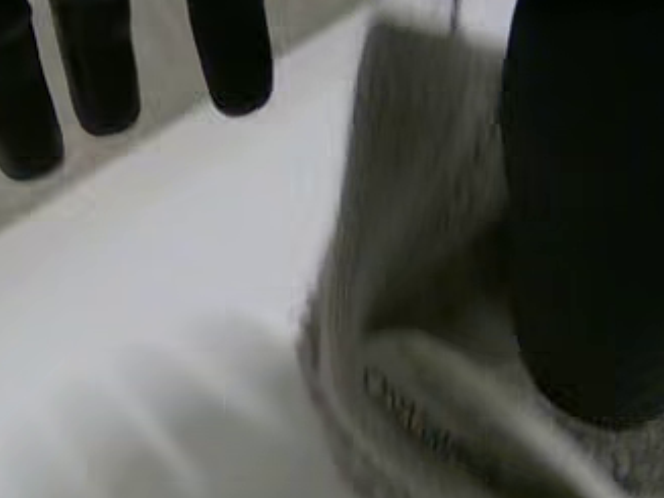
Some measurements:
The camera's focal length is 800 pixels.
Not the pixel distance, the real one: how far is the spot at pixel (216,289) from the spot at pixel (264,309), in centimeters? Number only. 3.8
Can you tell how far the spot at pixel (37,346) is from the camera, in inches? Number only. 16.3
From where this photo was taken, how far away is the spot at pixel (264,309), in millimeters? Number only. 382
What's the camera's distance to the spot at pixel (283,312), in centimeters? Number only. 37.6
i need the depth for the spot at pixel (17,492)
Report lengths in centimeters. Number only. 33.3
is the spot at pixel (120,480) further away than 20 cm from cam Yes.
